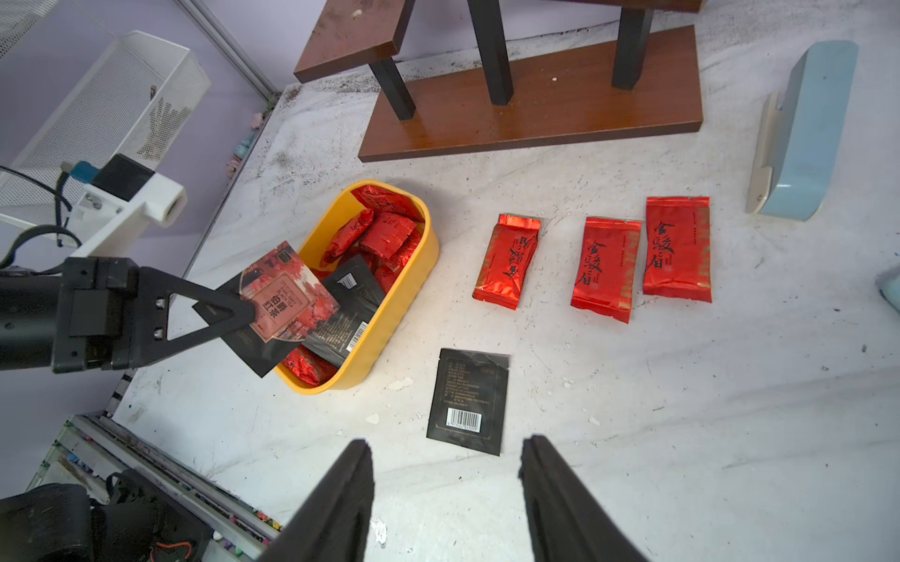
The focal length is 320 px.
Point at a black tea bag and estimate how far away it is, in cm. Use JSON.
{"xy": [470, 385], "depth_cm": 33.5}
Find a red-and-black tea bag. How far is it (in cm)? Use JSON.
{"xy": [676, 274], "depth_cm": 30.2}
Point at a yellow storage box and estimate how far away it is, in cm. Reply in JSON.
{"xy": [345, 207], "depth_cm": 43.7}
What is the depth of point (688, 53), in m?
0.384
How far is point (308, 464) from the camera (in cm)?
36.8
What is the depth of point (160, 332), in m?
0.228
